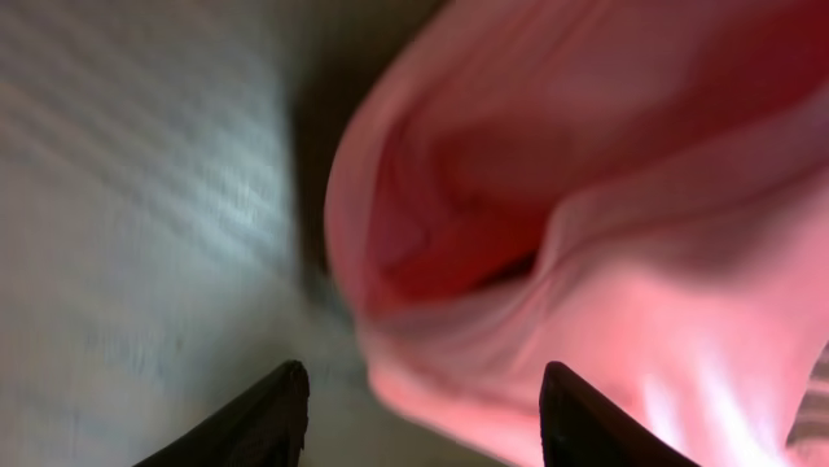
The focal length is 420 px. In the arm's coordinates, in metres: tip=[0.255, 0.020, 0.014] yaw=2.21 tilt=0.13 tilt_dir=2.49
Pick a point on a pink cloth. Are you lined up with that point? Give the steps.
Pink cloth: at (588, 134)
Where the gripper would land: (404, 323)
Offset right in the picture ≈ 0.046 m
Offset up in the picture ≈ 0.050 m
Picture right, in the arm's axes = (cos(yaw), sin(yaw)) = (cos(2.21), sin(2.21)) = (-0.597, 0.803)
Picture up, in the arm's axes = (-sin(yaw), cos(yaw)) = (-0.803, -0.597)
Move = offset right * picture right + offset up * picture up = 0.046 * (-0.597, 0.803) + 0.050 * (-0.803, -0.597) = (-0.068, 0.007) m
Goal = tip + move = (0.255, 0.020) + (-0.068, 0.007) = (0.187, 0.027) m
Distance to move = sqrt((-0.068)^2 + 0.007^2) = 0.068 m
Lined up (within 0.02 m)? 0.068 >= 0.02, so no
